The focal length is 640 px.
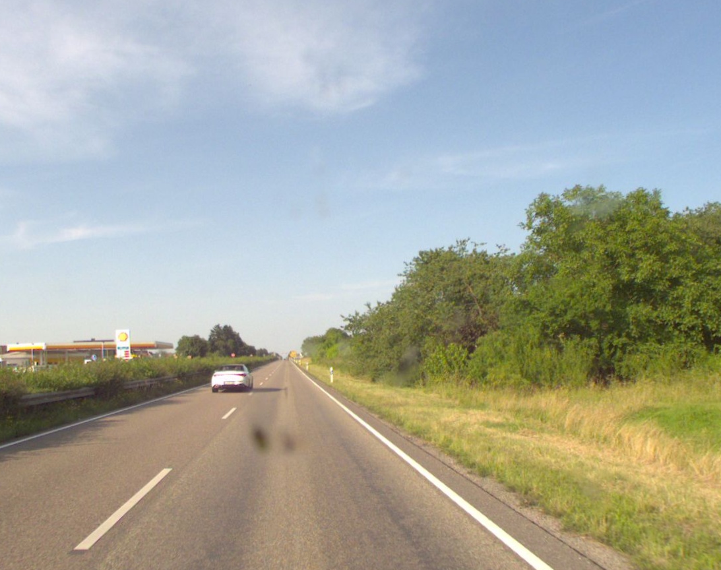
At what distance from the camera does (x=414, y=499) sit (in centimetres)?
686

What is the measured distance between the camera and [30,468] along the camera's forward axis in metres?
8.60

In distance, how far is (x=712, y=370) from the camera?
2744cm

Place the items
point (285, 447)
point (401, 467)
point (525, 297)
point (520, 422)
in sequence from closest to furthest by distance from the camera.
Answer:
point (401, 467) → point (285, 447) → point (520, 422) → point (525, 297)

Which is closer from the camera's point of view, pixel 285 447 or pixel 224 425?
pixel 285 447

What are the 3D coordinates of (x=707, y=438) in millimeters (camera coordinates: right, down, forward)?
(7575, 3450, 15084)

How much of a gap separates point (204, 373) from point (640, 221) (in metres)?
30.1

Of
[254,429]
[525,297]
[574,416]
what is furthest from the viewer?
[525,297]

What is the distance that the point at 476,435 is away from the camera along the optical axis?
1254cm

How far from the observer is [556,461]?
961 cm

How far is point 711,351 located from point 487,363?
38.0 feet

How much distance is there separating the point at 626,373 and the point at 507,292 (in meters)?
10.1

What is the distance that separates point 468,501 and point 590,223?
1205 inches

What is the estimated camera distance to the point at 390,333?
4375 cm

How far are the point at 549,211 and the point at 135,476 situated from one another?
3126 centimetres

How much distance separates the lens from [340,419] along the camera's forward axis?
644 inches

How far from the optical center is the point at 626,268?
109 ft

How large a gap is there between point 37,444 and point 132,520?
22.5 ft

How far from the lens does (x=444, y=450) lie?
434 inches

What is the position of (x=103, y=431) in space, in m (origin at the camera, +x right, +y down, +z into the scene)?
(-5.86, 3.27, 13.61)

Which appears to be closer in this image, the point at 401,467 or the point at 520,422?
the point at 401,467

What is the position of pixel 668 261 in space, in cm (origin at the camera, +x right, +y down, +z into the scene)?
(1533, -96, 3529)
